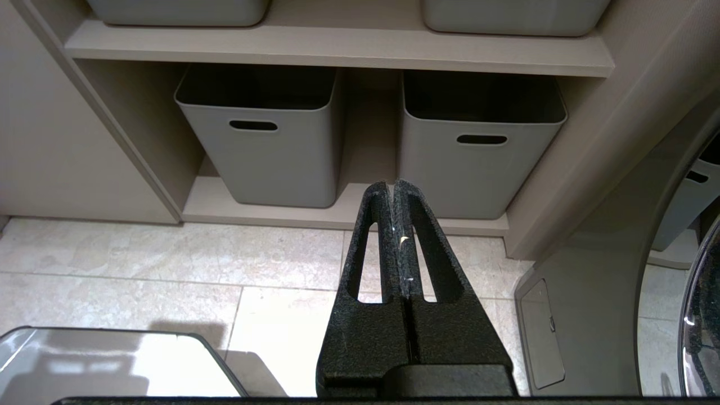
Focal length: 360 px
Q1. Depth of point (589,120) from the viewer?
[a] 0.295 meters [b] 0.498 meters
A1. b

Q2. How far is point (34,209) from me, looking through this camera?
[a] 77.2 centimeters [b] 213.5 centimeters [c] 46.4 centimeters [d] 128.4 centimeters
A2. a

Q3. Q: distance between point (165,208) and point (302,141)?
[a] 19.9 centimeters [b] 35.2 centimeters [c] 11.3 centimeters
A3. b

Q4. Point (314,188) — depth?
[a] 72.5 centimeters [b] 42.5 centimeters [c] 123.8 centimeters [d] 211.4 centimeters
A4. a

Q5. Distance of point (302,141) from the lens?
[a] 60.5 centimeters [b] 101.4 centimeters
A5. a

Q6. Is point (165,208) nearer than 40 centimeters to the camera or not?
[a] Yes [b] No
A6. b

